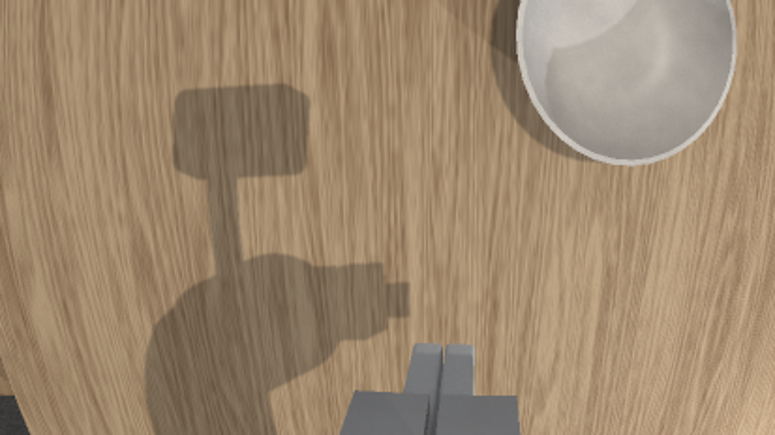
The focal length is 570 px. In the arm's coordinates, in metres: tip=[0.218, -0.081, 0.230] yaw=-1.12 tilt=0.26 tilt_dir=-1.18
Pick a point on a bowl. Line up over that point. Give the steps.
Bowl: at (625, 40)
Going straight down, the gripper lands at: (395, 229)
Offset right in the picture ≈ 0.126 m
Offset up in the picture ≈ 0.104 m
Picture right, in the arm's axes = (cos(yaw), sin(yaw)) = (cos(-1.12), sin(-1.12)) = (0.436, -0.900)
Picture up, in the arm's axes = (-sin(yaw), cos(yaw)) = (0.900, 0.436)
Move = offset right · picture right + offset up · picture up = 0.126 · (0.436, -0.900) + 0.104 · (0.900, 0.436) = (0.149, -0.068) m
New position = tip + move = (0.218, -0.081) + (0.149, -0.068) = (0.367, -0.149) m
Length of the move = √(0.149² + (-0.068)²) = 0.164 m
Lined up before moving (within 0.02 m)? 0.164 ≥ 0.02, so no
